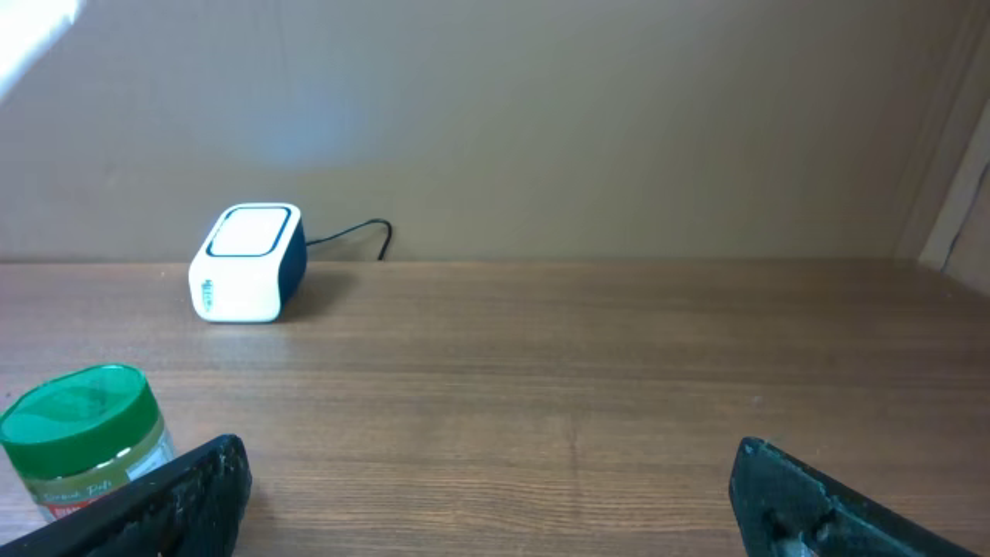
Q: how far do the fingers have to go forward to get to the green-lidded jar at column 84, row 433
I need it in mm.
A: 120 mm
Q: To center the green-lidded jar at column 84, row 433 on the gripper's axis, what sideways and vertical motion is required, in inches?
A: 8.0 in to the left and 4.1 in down
